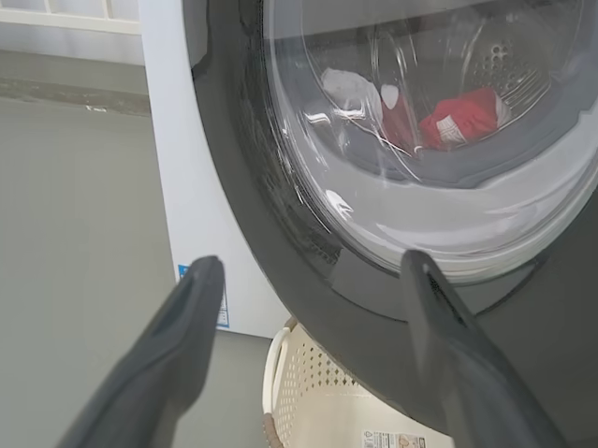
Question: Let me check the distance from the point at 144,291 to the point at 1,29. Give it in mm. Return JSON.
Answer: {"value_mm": 1059}

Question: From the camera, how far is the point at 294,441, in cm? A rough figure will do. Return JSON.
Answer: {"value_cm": 56}

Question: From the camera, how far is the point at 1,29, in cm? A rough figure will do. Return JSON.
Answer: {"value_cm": 130}

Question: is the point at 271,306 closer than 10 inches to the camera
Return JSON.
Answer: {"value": false}

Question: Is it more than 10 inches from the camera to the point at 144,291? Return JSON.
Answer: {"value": true}

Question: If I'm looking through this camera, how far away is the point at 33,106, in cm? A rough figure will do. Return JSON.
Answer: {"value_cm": 132}

